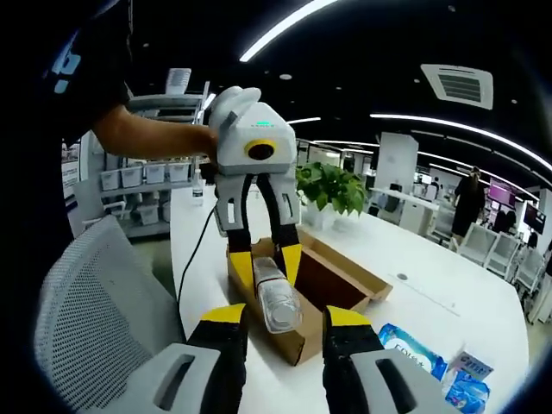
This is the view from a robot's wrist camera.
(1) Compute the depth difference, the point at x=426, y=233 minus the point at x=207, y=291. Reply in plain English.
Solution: About 2.26 m further away.
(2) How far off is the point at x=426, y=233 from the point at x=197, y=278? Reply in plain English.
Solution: Somewhere around 3.61 m.
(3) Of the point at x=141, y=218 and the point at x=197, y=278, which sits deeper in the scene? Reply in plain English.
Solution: The more distant is the point at x=141, y=218.
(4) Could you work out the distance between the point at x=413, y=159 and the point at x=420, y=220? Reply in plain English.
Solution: That's roughly 3.42 m.
